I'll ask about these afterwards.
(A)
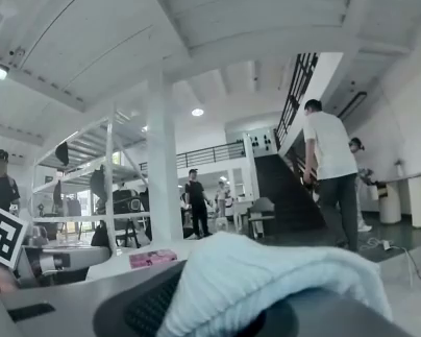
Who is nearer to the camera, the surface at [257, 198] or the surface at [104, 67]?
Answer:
The surface at [104, 67]
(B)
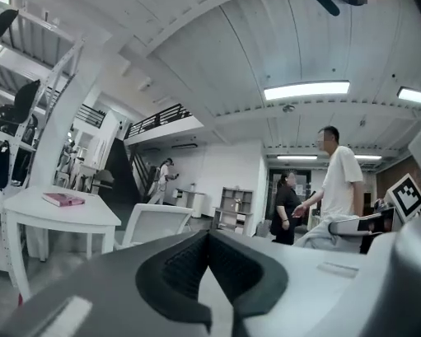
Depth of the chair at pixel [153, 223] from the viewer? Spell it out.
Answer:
Seventy-two centimetres
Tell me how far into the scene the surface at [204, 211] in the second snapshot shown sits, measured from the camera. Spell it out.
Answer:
Three hundred eighty-one centimetres
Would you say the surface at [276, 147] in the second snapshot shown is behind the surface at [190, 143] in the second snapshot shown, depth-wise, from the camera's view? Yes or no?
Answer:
No
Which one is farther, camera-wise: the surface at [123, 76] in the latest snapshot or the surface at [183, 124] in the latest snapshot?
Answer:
The surface at [123, 76] in the latest snapshot
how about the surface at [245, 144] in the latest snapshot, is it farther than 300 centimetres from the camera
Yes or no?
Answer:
Yes
